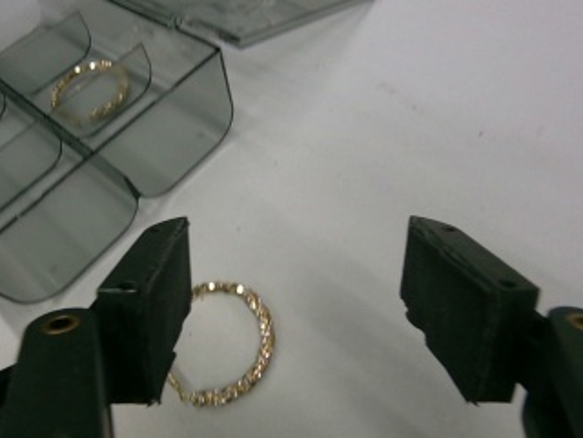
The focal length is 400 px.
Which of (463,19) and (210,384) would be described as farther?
(463,19)

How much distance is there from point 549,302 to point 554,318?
0.274ft

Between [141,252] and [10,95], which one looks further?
[10,95]

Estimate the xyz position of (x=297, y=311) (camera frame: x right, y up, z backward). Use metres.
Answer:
(0.002, -0.033, -0.143)

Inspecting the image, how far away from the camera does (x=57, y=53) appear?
23.4 cm

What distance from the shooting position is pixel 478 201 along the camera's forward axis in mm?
162

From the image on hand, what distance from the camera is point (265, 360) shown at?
0.134 meters

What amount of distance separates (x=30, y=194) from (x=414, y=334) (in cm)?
17.8

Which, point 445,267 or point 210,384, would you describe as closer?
point 445,267

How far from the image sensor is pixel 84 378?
0.051 metres

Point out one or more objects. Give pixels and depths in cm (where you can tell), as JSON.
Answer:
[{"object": "loose ring", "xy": [230, 345]}, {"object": "white sheet", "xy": [443, 117], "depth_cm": 18.5}]

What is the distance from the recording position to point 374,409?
4.94 inches

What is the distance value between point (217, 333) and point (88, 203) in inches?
2.62

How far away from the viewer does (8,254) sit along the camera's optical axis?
0.402ft

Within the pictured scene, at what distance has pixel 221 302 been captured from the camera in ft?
0.481

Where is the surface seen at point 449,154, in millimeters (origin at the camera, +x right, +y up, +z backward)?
(67, 28, -174)

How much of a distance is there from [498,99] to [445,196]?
0.062 metres

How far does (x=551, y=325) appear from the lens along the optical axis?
0.067 meters
